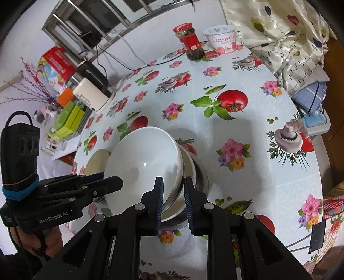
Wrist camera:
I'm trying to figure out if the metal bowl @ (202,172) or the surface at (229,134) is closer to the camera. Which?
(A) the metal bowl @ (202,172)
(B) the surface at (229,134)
A
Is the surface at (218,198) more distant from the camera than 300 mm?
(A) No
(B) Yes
A
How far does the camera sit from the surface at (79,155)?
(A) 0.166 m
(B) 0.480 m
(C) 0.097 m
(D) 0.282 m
B
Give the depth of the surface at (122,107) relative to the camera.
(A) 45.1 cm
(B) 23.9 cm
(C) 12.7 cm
A
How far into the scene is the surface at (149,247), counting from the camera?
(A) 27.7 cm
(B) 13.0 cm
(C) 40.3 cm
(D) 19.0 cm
D
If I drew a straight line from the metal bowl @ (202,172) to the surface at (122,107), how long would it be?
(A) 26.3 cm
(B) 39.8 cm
B
